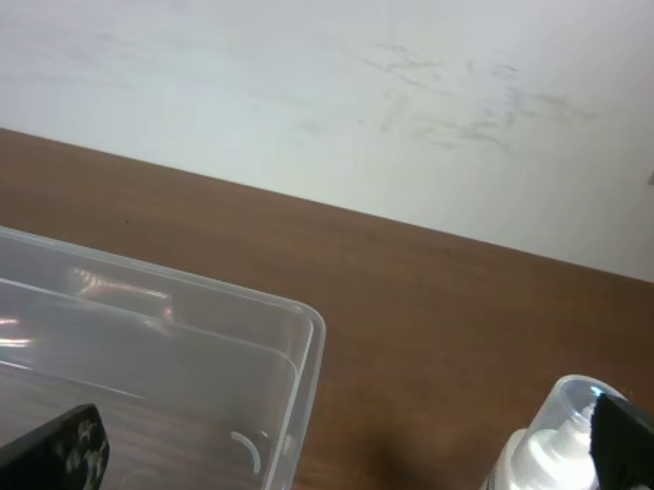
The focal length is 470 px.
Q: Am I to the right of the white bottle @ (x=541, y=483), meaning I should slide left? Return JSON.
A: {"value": false}
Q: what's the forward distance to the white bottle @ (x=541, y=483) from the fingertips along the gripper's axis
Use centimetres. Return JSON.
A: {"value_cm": 5.3}
